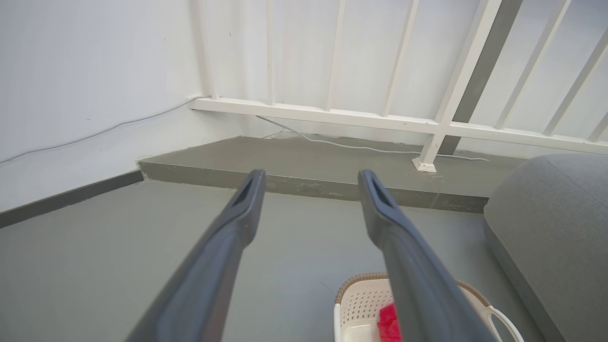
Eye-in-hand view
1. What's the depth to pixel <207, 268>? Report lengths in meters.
around 0.065 m
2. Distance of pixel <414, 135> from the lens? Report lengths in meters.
around 1.044 m
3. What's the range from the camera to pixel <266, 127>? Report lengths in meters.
around 0.995 m
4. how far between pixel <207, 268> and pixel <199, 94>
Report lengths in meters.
around 0.831 m
